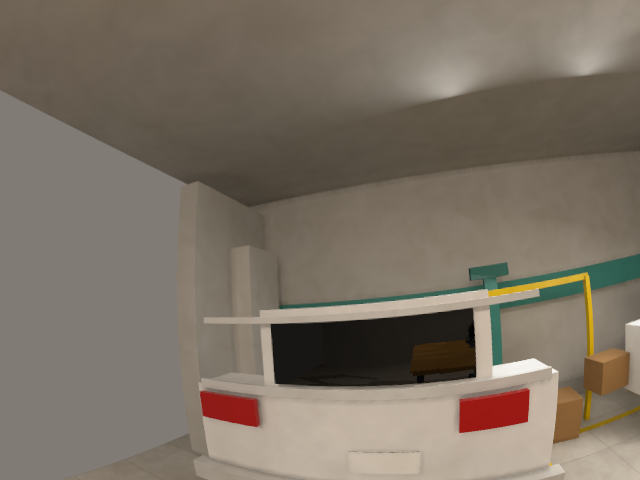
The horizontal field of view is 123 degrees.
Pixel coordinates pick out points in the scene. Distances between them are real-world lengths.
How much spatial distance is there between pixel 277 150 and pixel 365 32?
5.015 ft

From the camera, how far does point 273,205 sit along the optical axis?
13.442 feet

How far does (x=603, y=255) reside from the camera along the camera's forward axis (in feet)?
8.119

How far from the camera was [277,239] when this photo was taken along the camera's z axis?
397.3 cm

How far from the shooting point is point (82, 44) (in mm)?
1090

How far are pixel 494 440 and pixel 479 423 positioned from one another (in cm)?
19.8

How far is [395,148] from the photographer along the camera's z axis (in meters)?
2.834

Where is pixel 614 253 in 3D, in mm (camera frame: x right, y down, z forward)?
(3692, 169, 2411)

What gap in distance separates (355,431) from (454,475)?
24.98 inches

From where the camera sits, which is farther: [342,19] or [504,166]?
[504,166]

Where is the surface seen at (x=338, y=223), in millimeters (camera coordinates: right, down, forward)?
(233, -207, 3725)

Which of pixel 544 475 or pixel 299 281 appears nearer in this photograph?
pixel 544 475

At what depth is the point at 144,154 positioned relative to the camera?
2.471 meters

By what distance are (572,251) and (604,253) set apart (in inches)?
20.79

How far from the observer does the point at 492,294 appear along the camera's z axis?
2.299 meters

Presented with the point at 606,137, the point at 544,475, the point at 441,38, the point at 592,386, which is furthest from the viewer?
the point at 606,137

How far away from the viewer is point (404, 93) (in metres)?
1.993

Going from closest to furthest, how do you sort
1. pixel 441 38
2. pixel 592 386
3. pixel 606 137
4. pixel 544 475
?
pixel 544 475, pixel 441 38, pixel 592 386, pixel 606 137

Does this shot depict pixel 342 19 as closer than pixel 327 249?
Yes

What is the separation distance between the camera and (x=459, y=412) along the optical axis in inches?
46.38

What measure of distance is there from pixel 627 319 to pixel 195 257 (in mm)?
5136

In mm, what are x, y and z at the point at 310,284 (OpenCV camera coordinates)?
(-119, 558, 3696)

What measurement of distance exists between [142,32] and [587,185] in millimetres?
4717
